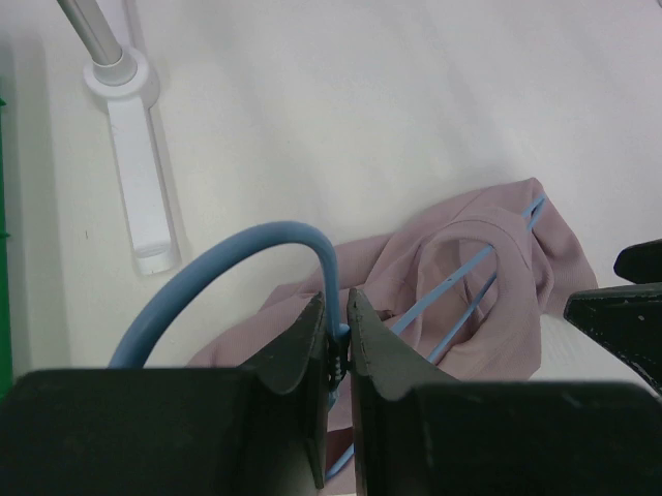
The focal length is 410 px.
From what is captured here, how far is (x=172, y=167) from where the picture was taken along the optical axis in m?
0.357

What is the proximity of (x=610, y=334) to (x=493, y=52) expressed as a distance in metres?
0.385

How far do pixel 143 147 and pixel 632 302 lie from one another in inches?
13.76

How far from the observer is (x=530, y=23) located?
0.442 metres

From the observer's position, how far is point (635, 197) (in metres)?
0.389

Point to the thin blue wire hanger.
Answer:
[271,234]

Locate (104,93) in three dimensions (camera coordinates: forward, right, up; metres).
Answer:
(0.343, -0.198, 0.133)

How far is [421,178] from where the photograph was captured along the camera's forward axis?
37.5cm

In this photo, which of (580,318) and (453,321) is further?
(453,321)

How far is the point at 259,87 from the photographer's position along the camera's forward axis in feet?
1.275

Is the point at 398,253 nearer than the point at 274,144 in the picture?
Yes

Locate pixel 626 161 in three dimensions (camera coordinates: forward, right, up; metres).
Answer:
(0.400, 0.291, 0.087)

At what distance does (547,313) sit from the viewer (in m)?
0.346

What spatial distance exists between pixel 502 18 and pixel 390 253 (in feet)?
1.048

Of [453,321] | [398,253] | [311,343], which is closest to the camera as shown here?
[311,343]

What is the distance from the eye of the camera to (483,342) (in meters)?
0.280

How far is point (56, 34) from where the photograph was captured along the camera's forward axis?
0.386 metres

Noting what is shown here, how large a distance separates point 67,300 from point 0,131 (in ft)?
0.555
